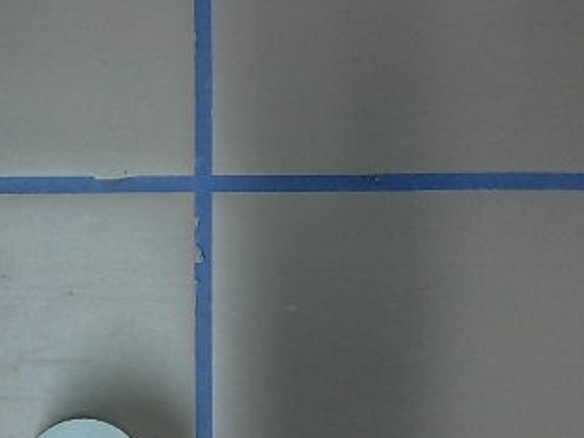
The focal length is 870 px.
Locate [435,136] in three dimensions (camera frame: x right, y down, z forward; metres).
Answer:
(0.083, -0.048, 0.513)

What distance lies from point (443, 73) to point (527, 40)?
2.03 inches

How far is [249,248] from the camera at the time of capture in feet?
1.674

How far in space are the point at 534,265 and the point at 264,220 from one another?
0.526ft

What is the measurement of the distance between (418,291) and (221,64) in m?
0.177

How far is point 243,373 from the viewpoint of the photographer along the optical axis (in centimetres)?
51.6

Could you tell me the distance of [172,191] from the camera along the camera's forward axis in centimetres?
50.3

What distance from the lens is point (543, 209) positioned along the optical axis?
1.712 ft

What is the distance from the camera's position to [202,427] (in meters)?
0.517

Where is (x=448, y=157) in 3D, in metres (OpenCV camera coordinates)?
(0.091, -0.036, 0.515)

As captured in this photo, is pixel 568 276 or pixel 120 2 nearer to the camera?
pixel 120 2

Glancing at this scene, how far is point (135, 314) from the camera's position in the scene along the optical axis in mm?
508

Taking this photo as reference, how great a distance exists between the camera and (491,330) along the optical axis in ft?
1.724

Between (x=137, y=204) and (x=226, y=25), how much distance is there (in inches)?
4.59

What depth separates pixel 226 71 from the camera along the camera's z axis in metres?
0.500

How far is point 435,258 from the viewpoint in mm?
519

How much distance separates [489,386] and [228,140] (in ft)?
0.696

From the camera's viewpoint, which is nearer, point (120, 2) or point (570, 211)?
point (120, 2)

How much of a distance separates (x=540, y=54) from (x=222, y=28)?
0.184 meters

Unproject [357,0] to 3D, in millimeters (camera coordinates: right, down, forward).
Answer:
(37, -126, 503)
